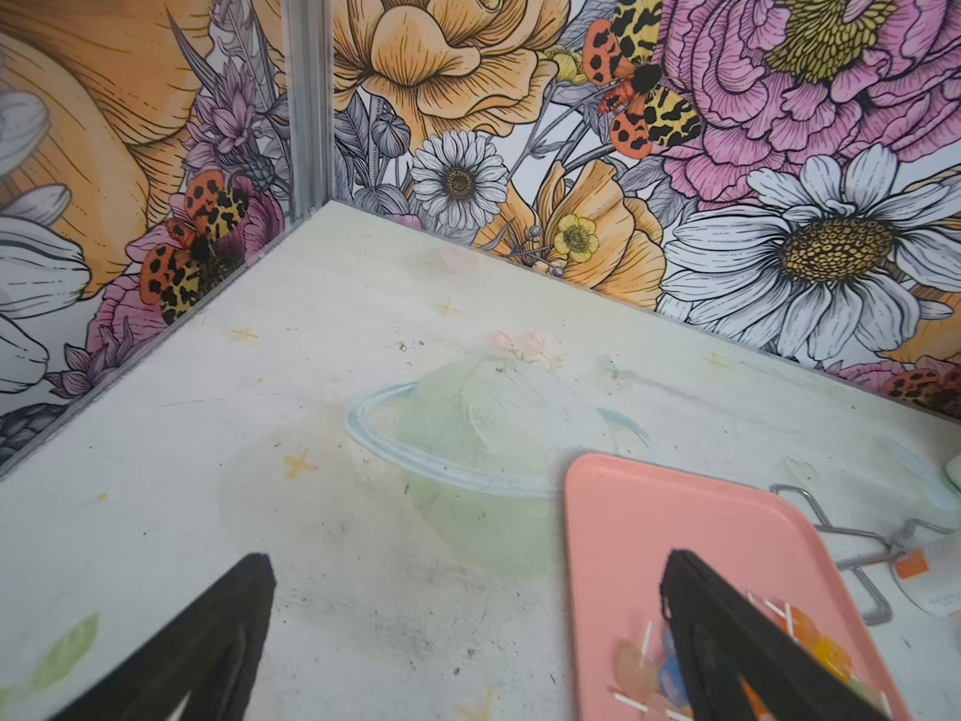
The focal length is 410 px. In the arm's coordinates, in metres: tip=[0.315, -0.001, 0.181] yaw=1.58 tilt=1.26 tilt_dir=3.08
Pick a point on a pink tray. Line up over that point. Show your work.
Pink tray: at (639, 509)
Going straight down, the gripper lands at: (403, 692)
Offset right in the picture ≈ 0.175 m
Offset up in the picture ≈ 0.112 m
Picture right, in the arm's axes = (cos(yaw), sin(yaw)) = (cos(1.58), sin(1.58)) = (-0.009, 1.000)
Picture up, in the arm's axes = (-sin(yaw), cos(yaw)) = (-1.000, -0.009)
Move = offset right · picture right + offset up · picture up = 0.175 · (-0.009, 1.000) + 0.112 · (-1.000, -0.009) = (-0.114, 0.174) m
Target = tip + move = (0.315, -0.001) + (-0.114, 0.174) = (0.201, 0.173) m
Distance to move = √((-0.114)² + 0.174²) = 0.208 m
Lined up before moving (within 0.02 m)? 0.208 ≥ 0.02, so no
